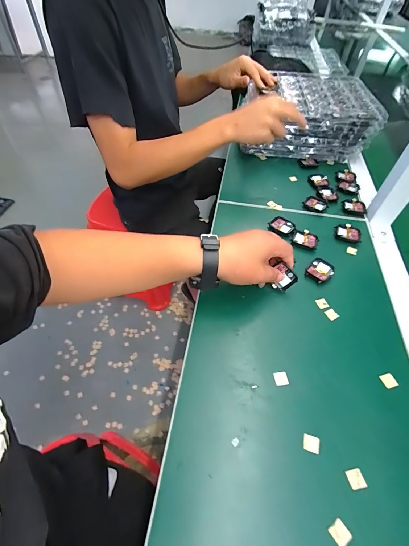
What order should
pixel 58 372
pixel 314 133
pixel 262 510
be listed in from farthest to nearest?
1. pixel 58 372
2. pixel 314 133
3. pixel 262 510

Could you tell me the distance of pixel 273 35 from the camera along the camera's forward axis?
49.84 inches

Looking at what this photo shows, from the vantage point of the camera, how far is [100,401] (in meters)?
0.982

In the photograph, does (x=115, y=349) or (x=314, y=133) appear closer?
(x=314, y=133)

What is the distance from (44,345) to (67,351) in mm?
96

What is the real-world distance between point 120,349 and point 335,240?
0.907 m

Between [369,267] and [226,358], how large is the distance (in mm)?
306

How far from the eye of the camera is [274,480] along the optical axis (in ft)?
0.921

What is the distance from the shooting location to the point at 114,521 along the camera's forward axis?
368 mm

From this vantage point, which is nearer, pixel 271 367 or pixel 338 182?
pixel 271 367

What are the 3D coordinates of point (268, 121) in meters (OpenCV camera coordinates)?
(0.120, -0.286, 0.512)

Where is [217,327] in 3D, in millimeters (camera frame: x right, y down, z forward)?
(18, 77, 385)

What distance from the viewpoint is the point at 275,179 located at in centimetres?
62.3

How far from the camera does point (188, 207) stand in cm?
80.2

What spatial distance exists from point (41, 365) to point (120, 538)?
2.810 ft

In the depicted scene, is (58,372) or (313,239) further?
(58,372)

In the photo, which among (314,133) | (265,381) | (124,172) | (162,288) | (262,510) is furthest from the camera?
(162,288)

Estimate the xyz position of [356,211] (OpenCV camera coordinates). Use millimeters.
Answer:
(309, -125, 552)

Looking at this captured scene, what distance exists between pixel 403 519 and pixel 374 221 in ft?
1.456

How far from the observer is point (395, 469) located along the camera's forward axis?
0.949 feet

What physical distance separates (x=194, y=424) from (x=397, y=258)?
1.421 feet

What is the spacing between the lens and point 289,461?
0.951ft

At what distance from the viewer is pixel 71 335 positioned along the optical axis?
112.5cm
